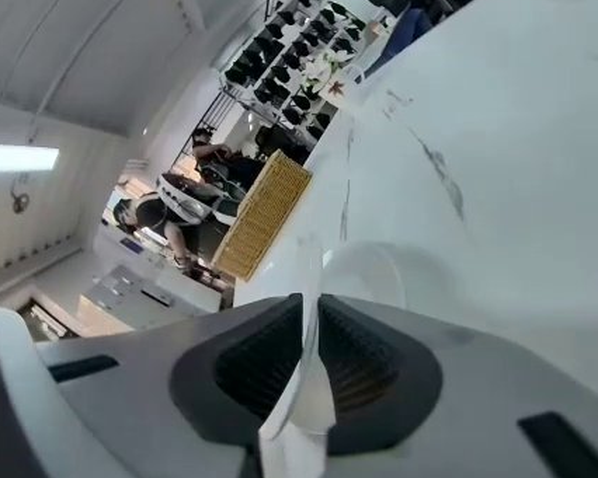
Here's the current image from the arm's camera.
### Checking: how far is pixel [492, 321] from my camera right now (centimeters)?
7.9 cm

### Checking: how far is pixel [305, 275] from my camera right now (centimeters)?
27.3 cm

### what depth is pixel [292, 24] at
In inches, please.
75.6 in

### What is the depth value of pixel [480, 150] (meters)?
0.114 m

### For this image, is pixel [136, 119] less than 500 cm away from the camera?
Yes

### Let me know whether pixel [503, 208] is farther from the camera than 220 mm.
No

